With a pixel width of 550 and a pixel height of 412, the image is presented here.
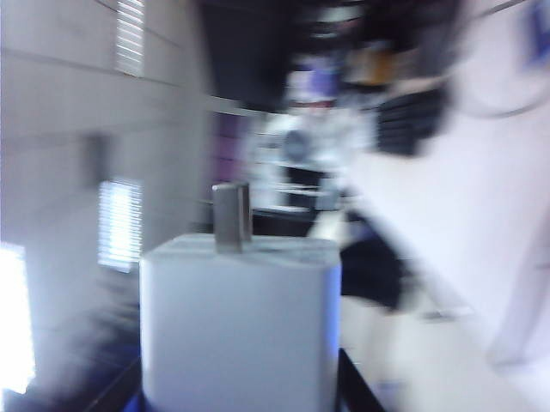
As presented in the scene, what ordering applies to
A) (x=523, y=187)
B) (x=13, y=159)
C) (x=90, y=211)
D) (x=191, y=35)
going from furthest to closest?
(x=191, y=35), (x=90, y=211), (x=13, y=159), (x=523, y=187)

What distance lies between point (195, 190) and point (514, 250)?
5957 millimetres

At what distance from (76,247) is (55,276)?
0.38 m

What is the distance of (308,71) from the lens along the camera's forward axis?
1450mm

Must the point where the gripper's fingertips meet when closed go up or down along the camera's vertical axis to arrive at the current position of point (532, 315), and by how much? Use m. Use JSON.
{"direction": "down", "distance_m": 0.086}

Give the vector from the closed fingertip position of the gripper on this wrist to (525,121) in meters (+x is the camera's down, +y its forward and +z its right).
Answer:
(-0.141, 0.391, 0.313)

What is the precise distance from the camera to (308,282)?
0.08 metres

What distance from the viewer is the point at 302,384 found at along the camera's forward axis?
0.09 metres

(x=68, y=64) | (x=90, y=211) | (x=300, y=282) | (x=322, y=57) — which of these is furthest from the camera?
(x=90, y=211)

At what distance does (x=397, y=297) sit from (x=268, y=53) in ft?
4.06

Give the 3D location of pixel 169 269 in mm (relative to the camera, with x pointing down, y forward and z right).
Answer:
(14, 85, -24)

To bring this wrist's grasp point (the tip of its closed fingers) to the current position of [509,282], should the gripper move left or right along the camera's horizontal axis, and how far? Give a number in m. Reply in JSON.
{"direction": "right", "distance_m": 0.289}

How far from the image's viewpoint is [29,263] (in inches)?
122.86

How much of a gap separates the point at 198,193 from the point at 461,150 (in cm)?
579.6

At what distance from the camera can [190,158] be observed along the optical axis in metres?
6.08

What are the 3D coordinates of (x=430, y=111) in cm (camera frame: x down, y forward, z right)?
(-17.8, 74.4, 28.5)

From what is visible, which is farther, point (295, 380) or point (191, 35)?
point (191, 35)

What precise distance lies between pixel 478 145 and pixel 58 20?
3524mm

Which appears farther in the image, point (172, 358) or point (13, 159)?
point (13, 159)

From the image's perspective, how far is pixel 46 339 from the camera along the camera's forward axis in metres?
3.49

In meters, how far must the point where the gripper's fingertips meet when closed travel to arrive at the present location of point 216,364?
0.01

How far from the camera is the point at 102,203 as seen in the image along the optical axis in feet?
13.77

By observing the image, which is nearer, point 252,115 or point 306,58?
point 306,58

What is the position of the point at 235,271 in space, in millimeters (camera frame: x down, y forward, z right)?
(14, 84, -10)

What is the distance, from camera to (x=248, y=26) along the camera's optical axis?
3.809 ft

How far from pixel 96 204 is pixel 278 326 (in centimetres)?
445.7

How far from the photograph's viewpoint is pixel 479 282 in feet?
1.79
